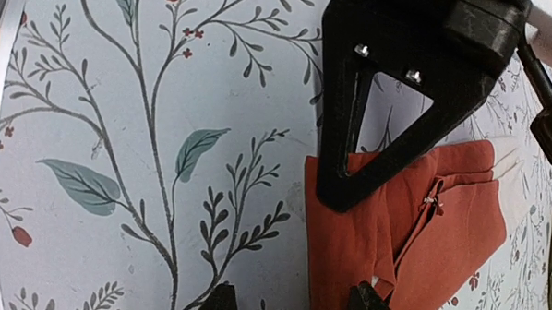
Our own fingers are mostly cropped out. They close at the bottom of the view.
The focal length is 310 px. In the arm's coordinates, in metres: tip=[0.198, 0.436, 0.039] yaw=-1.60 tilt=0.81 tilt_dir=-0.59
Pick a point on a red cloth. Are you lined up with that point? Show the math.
Red cloth: pixel (423, 248)
Where the gripper would land if lowered straight down: (256, 278)
Offset right in the picture ≈ 0.083 m
Offset up in the picture ≈ 0.003 m
Picture right, in the arm's axes = (cos(yaw), sin(yaw)) = (cos(-1.60), sin(-1.60)) = (-0.029, -1.000)
Picture up, in the arm's axes = (-sin(yaw), cos(yaw)) = (1.000, -0.029)
Move = offset right × picture right + offset up × picture up = 0.083 × (-0.029, -1.000) + 0.003 × (1.000, -0.029) = (0.001, -0.083) m
Target = tip + move = (0.198, 0.436) + (0.001, -0.083) = (0.199, 0.353) m
Length of the move = √(0.001² + (-0.083)²) = 0.083 m
Lined up (within 0.02 m)? 0.083 ≥ 0.02, so no
